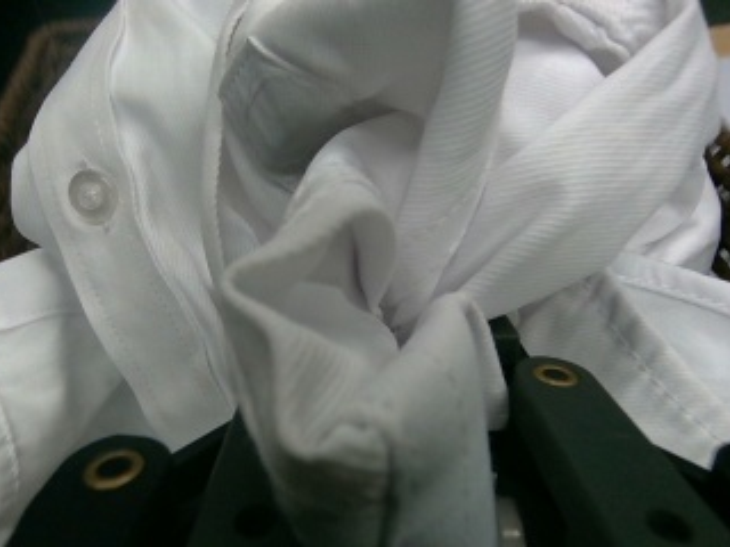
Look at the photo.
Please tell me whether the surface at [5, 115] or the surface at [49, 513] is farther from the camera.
the surface at [5, 115]
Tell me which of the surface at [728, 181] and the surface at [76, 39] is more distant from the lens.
the surface at [76, 39]
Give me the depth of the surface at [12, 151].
189 millimeters
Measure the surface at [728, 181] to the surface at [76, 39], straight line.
292 millimeters
